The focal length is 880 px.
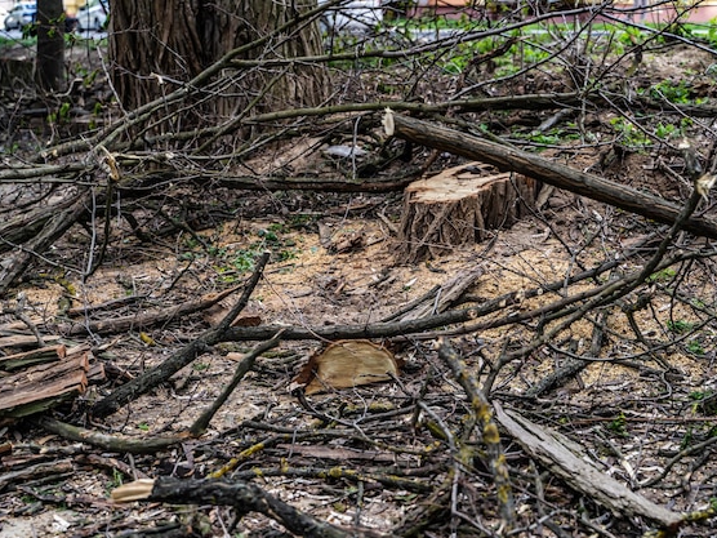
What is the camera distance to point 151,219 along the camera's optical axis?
7.10 meters

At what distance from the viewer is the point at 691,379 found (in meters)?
4.36

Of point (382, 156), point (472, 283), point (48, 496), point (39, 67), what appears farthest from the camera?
point (39, 67)

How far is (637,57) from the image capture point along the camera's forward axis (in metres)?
6.41

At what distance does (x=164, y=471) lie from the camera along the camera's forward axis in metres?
3.62

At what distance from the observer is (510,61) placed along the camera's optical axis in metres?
9.58

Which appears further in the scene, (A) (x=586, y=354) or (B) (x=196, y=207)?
(B) (x=196, y=207)

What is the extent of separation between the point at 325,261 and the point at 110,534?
11.2 ft

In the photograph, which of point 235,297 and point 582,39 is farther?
point 582,39

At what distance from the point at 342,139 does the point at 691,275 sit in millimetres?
3222

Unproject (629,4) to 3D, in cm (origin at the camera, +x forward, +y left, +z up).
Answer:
(714, -219, 213)

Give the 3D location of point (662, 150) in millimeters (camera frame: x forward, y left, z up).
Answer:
(6249, -2146, 838)

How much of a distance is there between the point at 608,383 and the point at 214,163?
12.4 feet

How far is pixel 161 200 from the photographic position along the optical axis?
7.16 meters

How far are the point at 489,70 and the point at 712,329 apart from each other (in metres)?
4.08

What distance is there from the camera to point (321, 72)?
8093mm

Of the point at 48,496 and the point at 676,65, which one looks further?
the point at 676,65

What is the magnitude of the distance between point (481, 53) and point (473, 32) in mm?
2316

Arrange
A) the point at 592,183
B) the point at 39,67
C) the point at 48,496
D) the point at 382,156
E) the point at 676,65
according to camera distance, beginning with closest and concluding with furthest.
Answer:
the point at 48,496, the point at 592,183, the point at 382,156, the point at 676,65, the point at 39,67

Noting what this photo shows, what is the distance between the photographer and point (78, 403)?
4293mm

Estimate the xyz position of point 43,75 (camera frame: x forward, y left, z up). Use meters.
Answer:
(12.88, 4.60, 2.82)

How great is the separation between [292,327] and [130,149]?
269 cm

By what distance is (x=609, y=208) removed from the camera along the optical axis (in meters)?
5.75
